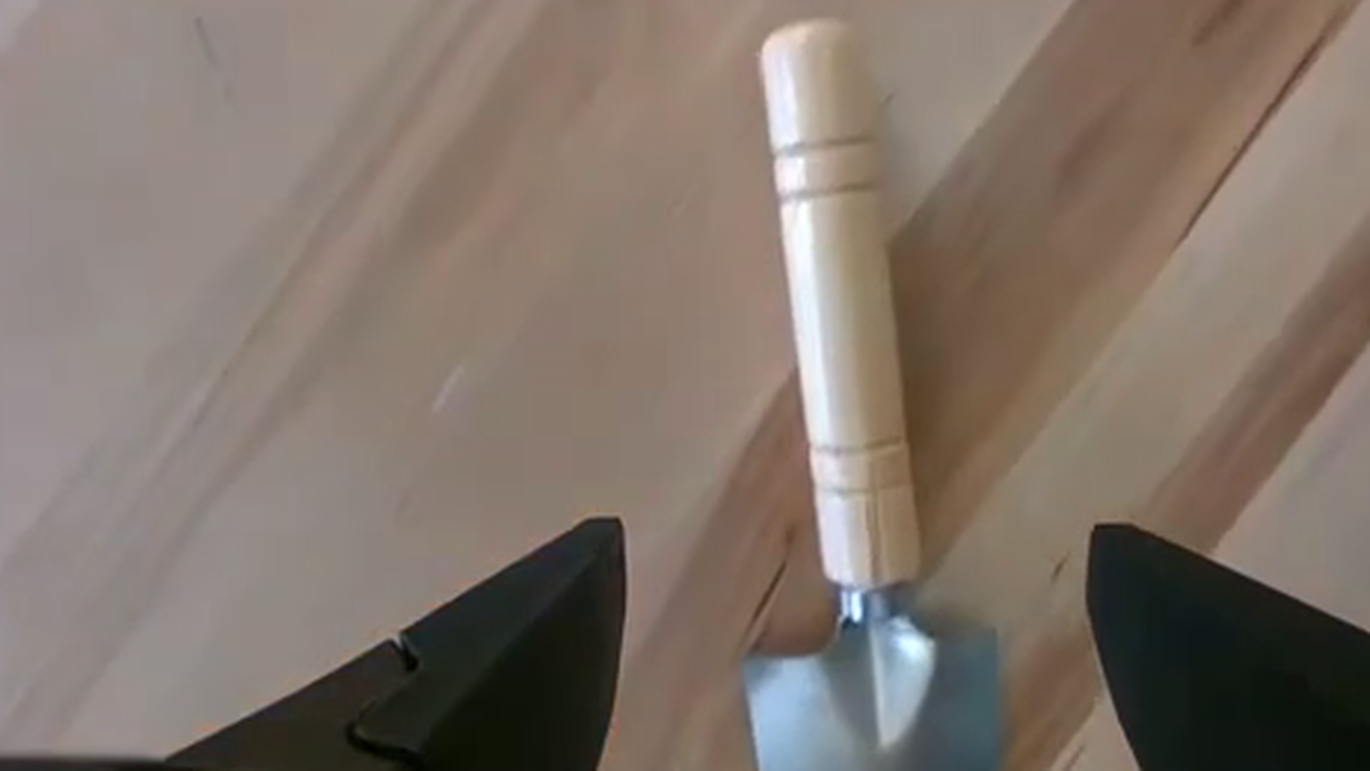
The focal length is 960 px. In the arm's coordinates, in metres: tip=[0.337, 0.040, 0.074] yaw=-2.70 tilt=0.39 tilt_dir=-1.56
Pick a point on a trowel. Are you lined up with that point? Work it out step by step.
Trowel: at (849, 461)
Where the gripper would land: (762, 515)
Gap right in the picture ≈ 0.012 m
Gap up in the picture ≈ 0.010 m
Picture right, in the arm's axes = (cos(yaw), sin(yaw)) = (cos(-2.70), sin(-2.70)) = (-0.904, -0.427)
Picture up, in the arm's axes = (-sin(yaw), cos(yaw)) = (0.427, -0.904)
Move = gap right × picture right + gap up × picture up = 0.012 × (-0.904, -0.427) + 0.010 × (0.427, -0.904) = (-0.007, -0.014) m
New position = tip + move = (0.337, 0.040) + (-0.007, -0.014) = (0.330, 0.026) m
Distance to move = √((-0.007)² + (-0.014)²) = 0.016 m
Lined up (within 0.02 m)? 0.016 < 0.02, so yes
